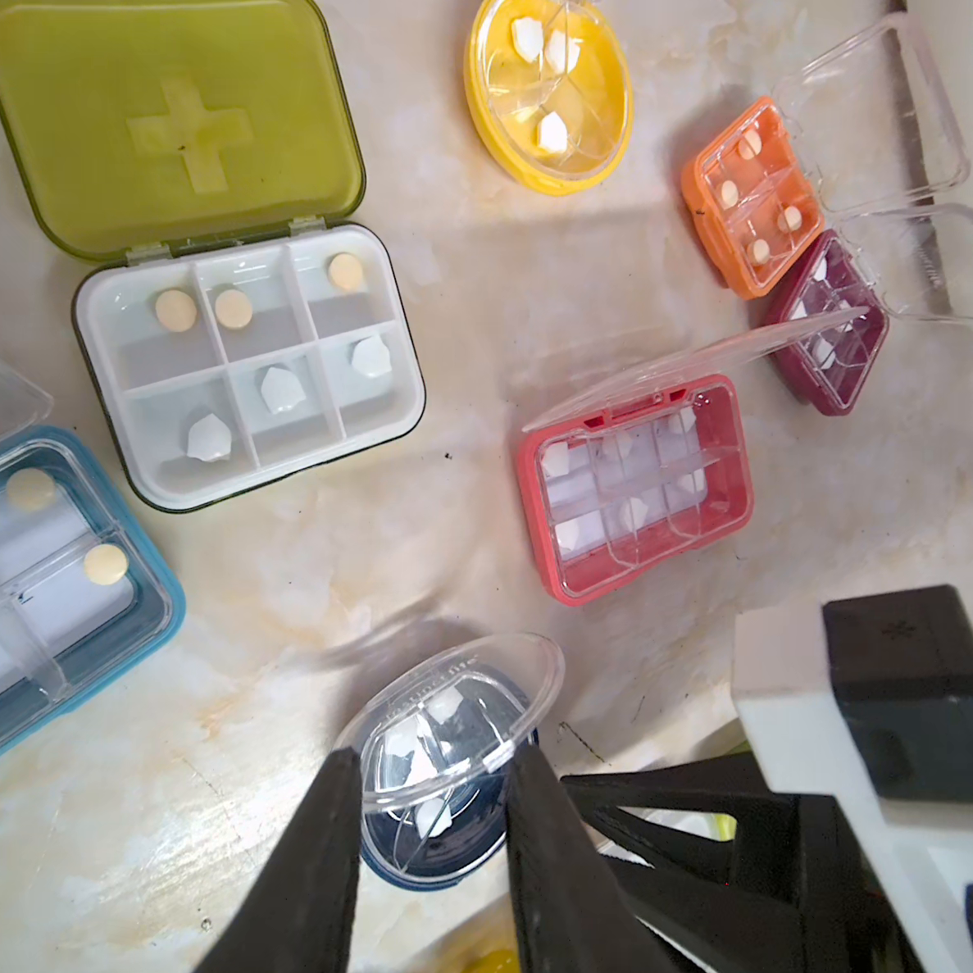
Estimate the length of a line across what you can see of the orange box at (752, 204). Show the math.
Real span ≈ 6.7 cm
Edge pixels: (722, 133), (782, 274)
Apparent span = sqrt((782 - 722)^2 + (274 - 133)^2) = 153 px
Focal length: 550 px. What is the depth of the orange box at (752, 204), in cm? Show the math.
Distance = focal length * real span / apparent span = 550 * 6.7 / 153 = 24.1 cm
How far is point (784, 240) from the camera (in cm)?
26.7
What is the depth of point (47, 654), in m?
0.16
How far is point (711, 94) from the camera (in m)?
0.26
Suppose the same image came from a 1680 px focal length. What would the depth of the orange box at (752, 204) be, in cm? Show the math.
Distance = focal length * real span / apparent span = 1680 * 6.7 / 153 = 73.6 cm
